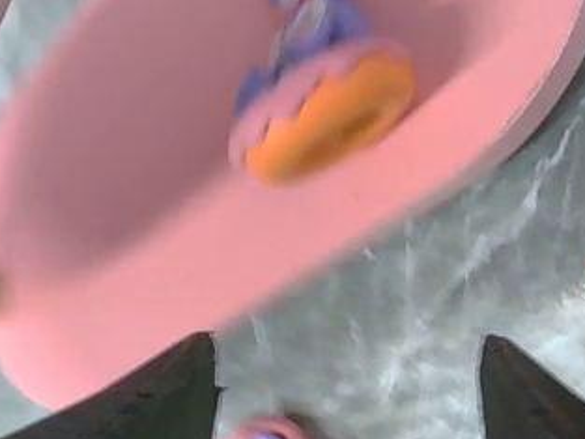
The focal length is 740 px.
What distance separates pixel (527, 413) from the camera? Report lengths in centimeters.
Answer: From the viewpoint of this photo, pixel (527, 413) is 9.6 centimeters away.
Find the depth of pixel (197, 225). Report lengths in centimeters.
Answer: In this image, the depth of pixel (197, 225) is roughly 31.5 centimeters.
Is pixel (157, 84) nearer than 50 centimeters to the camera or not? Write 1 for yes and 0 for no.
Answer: 1
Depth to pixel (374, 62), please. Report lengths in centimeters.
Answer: Pixel (374, 62) has a depth from the camera of 20.3 centimeters.
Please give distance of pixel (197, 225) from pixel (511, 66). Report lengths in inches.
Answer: A straight line from pixel (197, 225) to pixel (511, 66) would be 6.0 inches long.
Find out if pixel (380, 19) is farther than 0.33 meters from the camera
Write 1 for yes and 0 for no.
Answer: 0
